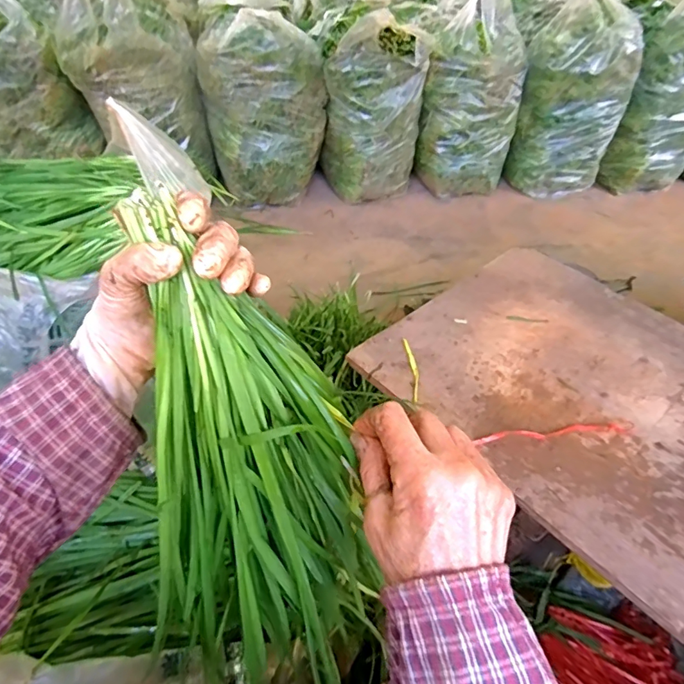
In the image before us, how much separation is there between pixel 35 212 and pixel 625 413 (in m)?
0.799

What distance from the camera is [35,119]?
1.244 meters

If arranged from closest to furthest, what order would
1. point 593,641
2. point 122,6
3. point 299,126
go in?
1. point 593,641
2. point 122,6
3. point 299,126

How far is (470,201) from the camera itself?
1.622 meters

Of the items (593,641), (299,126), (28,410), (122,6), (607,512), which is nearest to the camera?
(28,410)

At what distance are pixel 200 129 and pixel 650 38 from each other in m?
1.381

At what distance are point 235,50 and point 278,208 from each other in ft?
1.480

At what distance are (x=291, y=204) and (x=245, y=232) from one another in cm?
18.7

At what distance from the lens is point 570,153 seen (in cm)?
151.7

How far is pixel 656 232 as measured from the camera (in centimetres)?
154.4

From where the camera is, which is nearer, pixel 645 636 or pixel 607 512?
pixel 607 512

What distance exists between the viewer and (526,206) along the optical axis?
1618 mm

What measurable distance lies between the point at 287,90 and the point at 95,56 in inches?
19.26

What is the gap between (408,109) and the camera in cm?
136.8

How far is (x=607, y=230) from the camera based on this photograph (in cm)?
154.6

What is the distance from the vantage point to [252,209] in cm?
149.3

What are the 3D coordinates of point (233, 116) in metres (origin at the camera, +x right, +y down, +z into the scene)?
(-0.309, -0.639, 1.299)

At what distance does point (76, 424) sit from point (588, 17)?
1658 mm

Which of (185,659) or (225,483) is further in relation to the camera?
(185,659)

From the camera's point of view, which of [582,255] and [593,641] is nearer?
[593,641]

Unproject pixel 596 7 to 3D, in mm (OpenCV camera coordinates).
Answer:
(731, -963, 1349)

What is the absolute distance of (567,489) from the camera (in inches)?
19.44

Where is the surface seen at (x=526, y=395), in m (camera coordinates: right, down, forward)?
(0.225, 0.065, 0.578)
